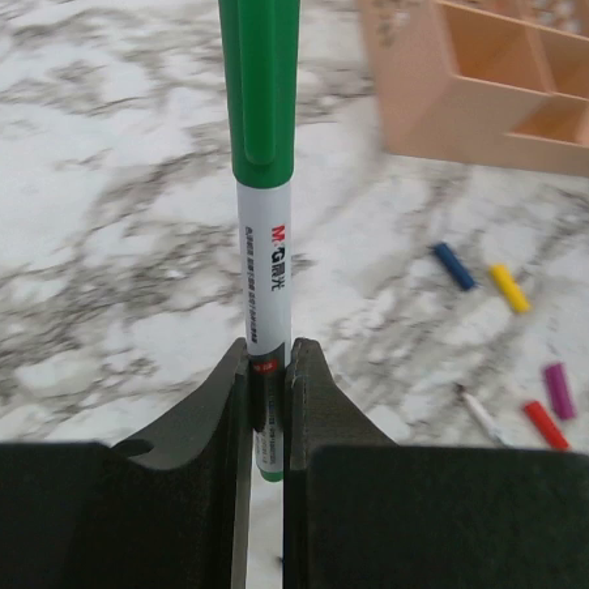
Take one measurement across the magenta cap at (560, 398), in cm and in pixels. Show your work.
Actual size ≈ 4.0 cm
Opposite edges: (551, 364), (566, 419)
Size in pixels = sqrt((566 - 551)^2 + (419 - 364)^2) = 57 px
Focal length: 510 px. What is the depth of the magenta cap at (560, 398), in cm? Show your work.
Depth = focal length * actual size / size in pixels = 510 * 4.0 / 57 = 35.8 cm
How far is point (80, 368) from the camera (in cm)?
27.0
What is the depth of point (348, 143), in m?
0.386
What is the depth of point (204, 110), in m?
0.351
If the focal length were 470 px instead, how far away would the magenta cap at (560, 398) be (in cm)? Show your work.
Depth = focal length * actual size / size in pixels = 470 * 4.0 / 57 = 33.0 cm
